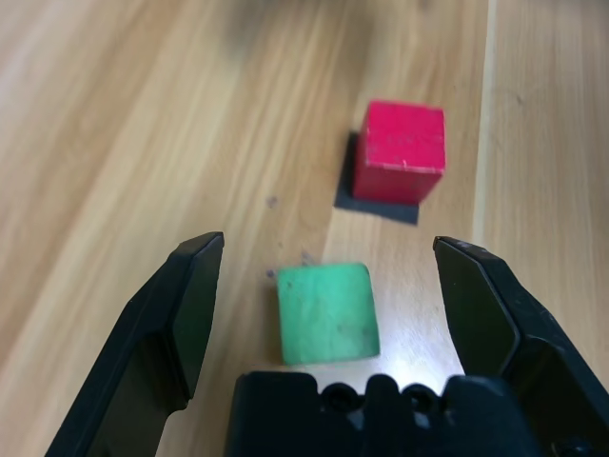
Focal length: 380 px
What does the green block near [326, 313] measure across? Answer: about 0.039 m
